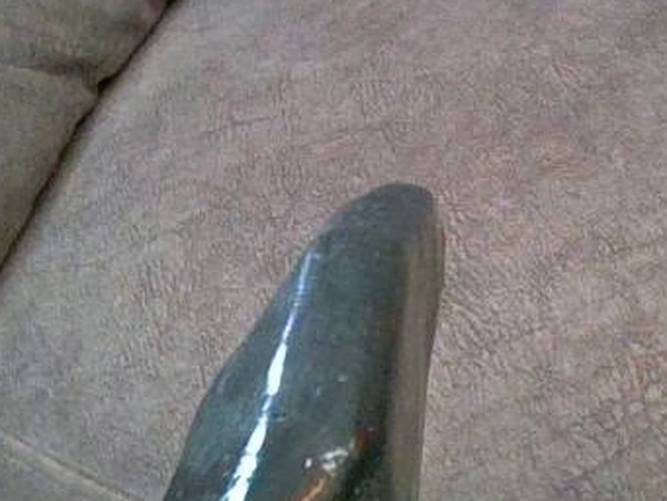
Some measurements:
Input: How far off is the surface at (317,445) from whoever took this picture? [centimetres] Digits only.
Output: 5.8
Input: Please compute the straight-line distance between the surface at (603,30) and the surface at (202,137). [centimetres] Digits only.
Output: 14.8
Input: The surface at (6,386) is further than the surface at (509,451) by how much? [centimetres] Digits only.
Output: 5.1
Input: At what distance from the camera does the surface at (202,137) appear? [centimetres] Digits only.
Output: 28.7
Input: How far back from the lens is the surface at (423,157)? [centimetres] Digits only.
Output: 25.7
Input: What's the range from the camera to the surface at (4,94)? [centimetres] Digits only.
Output: 27.2
Input: How far back from the lens is the surface at (603,30)? [centimetres] Digits only.
Output: 26.7
Input: The surface at (317,445) and the surface at (509,451): distance? [centimetres] Digits only.
Output: 17.3
